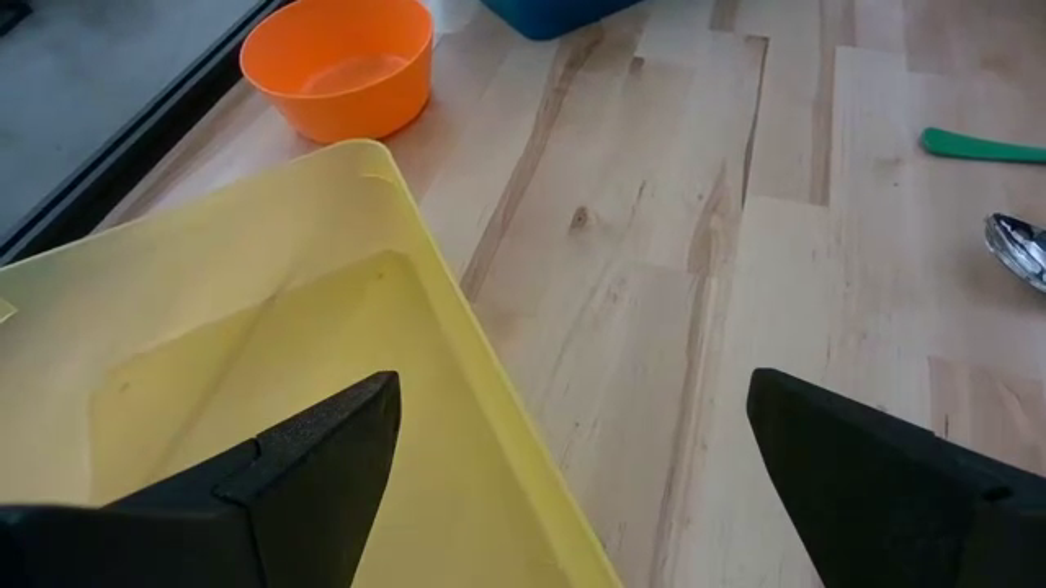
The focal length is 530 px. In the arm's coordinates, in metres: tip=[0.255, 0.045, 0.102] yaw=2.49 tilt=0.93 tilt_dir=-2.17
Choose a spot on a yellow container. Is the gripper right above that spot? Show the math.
Yellow container: at (201, 319)
Spot straight below the gripper: (575, 513)
Offset right in the image ≈ -0.184 m
Offset up in the image ≈ 0.094 m
Image right, in the arm's axes = (cos(yaw), sin(yaw)) = (cos(2.49), sin(2.49)) = (-0.795, 0.606)
Image up, in the arm's axes = (-sin(yaw), cos(yaw)) = (-0.606, -0.795)
Move = offset right * image right + offset up * image up = -0.184 * (-0.795, 0.606) + 0.094 * (-0.606, -0.795) = (0.089, -0.186) m
New position = tip + move = (0.255, 0.045) + (0.089, -0.186) = (0.344, -0.141) m
Length of the move = sqrt(0.089^2 + (-0.186)^2) = 0.206 m
Lined up (within 0.02 m)? 0.206 >= 0.02, so no
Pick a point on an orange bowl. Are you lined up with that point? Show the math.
Orange bowl: at (335, 56)
Spot straight below the gripper: (575, 513)
Offset right in the image ≈ -0.152 m
Offset up in the image ≈ 0.304 m
Image right, in the arm's axes = (cos(yaw), sin(yaw)) = (cos(2.49), sin(2.49)) = (-0.795, 0.606)
Image up, in the arm's axes = (-sin(yaw), cos(yaw)) = (-0.606, -0.795)
Move = offset right * image right + offset up * image up = -0.152 * (-0.795, 0.606) + 0.304 * (-0.606, -0.795) = (-0.063, -0.334) m
New position = tip + move = (0.255, 0.045) + (-0.063, -0.334) = (0.192, -0.289) m
Length of the move = sqrt((-0.063)^2 + (-0.334)^2) = 0.340 m
Lined up (within 0.02 m)? 0.340 >= 0.02, so no
